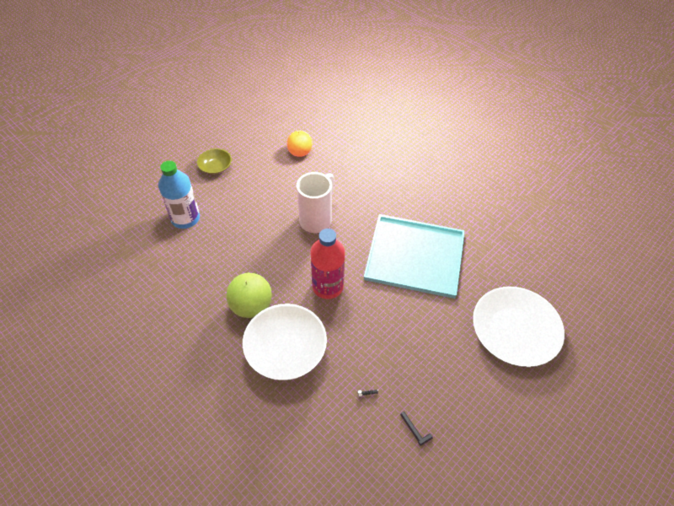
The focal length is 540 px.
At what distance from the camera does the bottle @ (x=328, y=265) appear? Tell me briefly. Somewhere near 96 centimetres.
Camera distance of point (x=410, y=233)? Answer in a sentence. That's 115 centimetres.
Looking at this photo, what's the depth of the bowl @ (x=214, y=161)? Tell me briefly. Close to 127 centimetres.
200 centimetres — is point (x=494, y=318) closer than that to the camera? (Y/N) Y
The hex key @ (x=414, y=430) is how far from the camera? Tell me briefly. Around 90 centimetres.
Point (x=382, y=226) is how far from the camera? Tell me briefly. 116 centimetres from the camera.
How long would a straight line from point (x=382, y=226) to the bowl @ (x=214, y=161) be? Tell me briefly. About 43 centimetres, straight-line.
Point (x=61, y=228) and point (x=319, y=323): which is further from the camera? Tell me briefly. Point (x=61, y=228).
